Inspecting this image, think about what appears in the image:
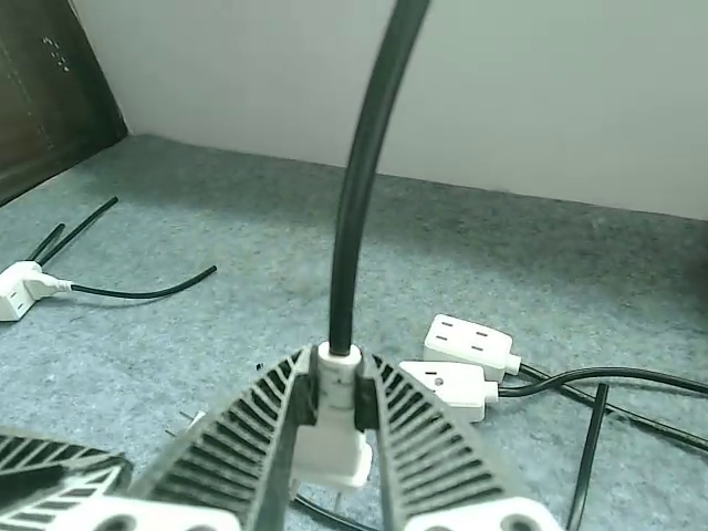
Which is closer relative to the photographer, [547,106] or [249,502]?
[249,502]

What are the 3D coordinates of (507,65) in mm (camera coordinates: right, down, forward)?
(110, -157, 391)

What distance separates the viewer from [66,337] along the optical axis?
1.250 ft

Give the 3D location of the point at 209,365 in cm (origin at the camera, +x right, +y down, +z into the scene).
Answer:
(-10.6, 6.7, 33.8)

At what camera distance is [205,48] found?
535mm

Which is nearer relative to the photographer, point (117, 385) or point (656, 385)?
point (656, 385)

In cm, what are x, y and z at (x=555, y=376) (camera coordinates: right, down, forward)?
(10.8, 6.3, 28.6)

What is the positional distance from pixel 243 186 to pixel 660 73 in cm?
38.6

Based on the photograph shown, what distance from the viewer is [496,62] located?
39.4 centimetres

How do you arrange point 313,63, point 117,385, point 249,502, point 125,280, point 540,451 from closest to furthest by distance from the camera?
point 249,502
point 540,451
point 117,385
point 125,280
point 313,63

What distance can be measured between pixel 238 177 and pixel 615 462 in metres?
0.446

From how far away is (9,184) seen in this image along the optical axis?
2.011ft

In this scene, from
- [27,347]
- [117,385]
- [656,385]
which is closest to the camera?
[656,385]

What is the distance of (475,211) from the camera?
43.7cm

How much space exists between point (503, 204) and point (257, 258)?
22.0 cm

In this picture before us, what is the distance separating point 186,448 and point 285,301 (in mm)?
295

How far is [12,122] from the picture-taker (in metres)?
0.603

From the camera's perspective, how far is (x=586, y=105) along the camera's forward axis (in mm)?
380

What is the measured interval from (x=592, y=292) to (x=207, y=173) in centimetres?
42.3

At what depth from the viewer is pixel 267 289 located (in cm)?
39.2

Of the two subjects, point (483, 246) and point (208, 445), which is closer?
point (208, 445)

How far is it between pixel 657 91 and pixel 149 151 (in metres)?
0.563

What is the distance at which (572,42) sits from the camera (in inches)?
14.14
